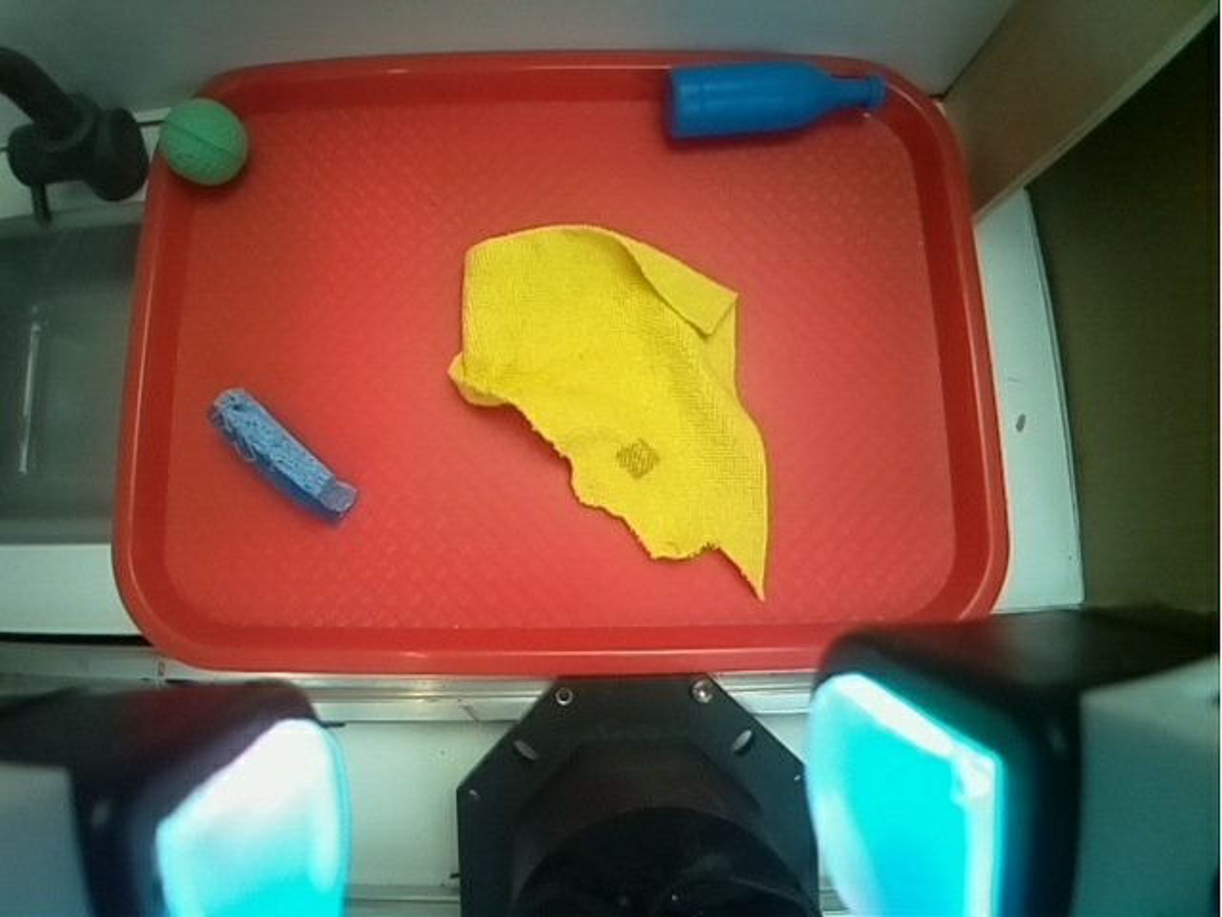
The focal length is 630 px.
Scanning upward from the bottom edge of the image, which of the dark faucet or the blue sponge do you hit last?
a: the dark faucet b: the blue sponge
a

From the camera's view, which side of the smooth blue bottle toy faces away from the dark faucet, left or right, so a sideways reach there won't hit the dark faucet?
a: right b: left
a

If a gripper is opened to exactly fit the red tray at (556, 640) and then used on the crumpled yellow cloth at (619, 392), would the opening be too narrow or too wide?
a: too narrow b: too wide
b

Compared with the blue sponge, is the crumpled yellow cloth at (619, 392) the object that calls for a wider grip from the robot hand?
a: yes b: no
a

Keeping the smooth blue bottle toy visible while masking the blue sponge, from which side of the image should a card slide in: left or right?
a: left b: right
a

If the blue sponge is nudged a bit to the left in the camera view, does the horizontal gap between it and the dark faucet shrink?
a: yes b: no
a

